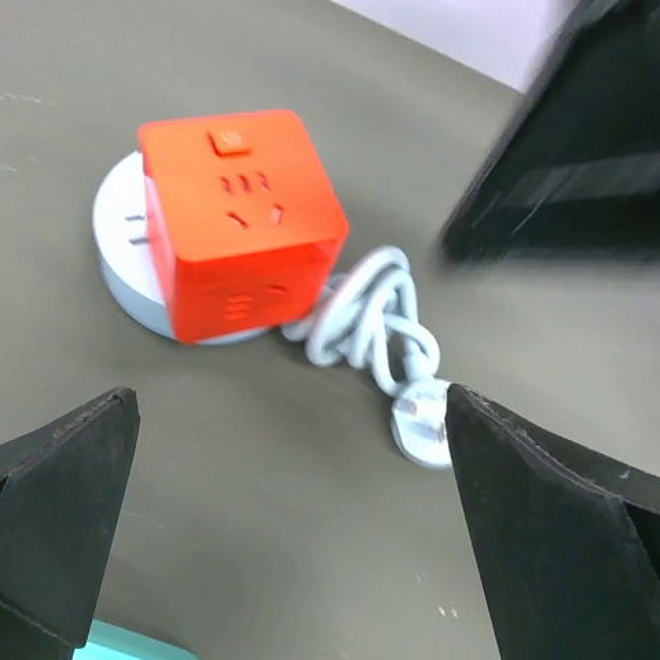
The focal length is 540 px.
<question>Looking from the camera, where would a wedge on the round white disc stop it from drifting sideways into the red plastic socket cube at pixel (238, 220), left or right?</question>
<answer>Right.</answer>
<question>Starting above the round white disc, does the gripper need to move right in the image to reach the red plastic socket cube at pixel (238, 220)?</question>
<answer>Yes.</answer>
